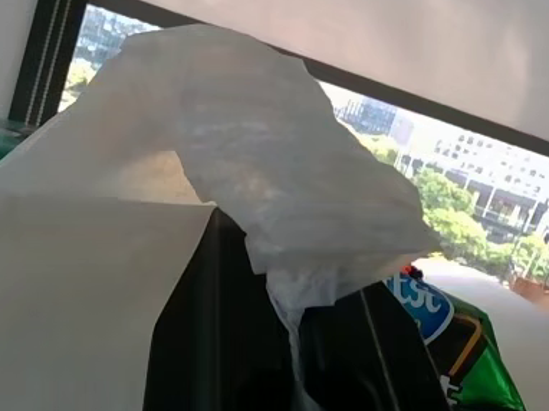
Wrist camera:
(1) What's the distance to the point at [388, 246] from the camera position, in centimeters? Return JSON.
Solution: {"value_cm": 6.8}
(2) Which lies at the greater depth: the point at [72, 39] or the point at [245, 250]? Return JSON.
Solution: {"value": "point at [72, 39]"}
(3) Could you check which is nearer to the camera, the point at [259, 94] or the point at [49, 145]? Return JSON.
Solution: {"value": "point at [259, 94]"}
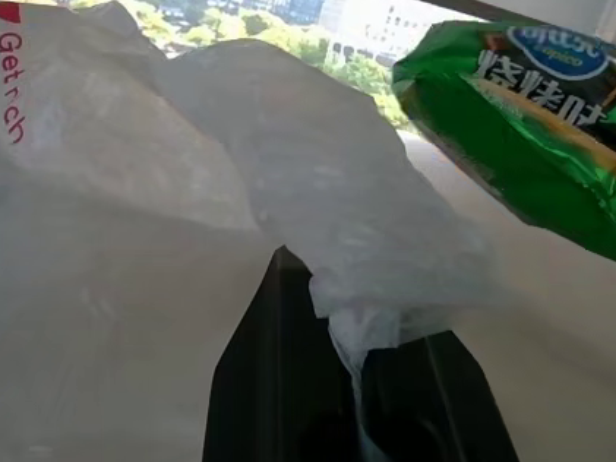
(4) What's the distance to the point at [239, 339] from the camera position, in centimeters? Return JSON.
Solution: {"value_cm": 7.2}
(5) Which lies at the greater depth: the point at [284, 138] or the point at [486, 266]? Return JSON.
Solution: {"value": "point at [284, 138]"}
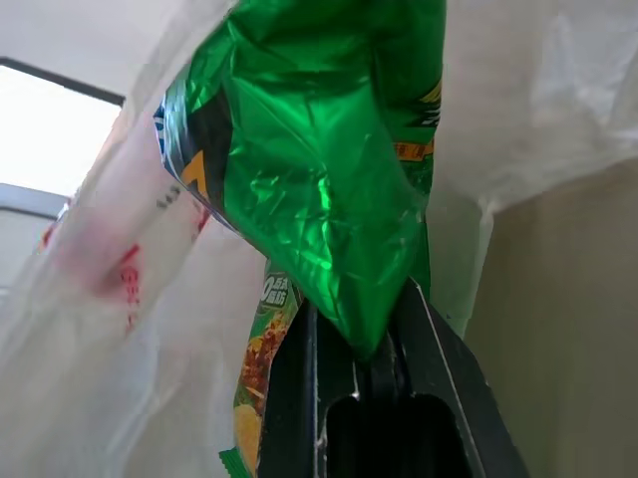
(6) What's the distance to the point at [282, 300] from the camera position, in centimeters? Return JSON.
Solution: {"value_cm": 12.3}
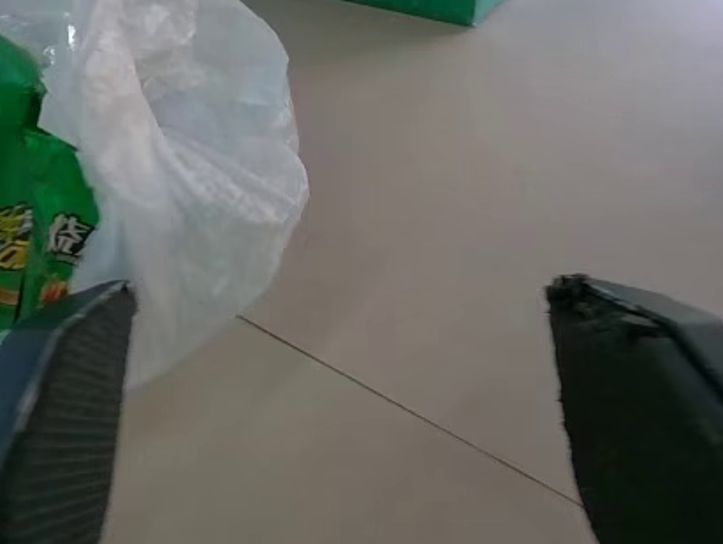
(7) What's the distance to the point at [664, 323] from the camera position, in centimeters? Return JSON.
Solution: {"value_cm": 7.9}
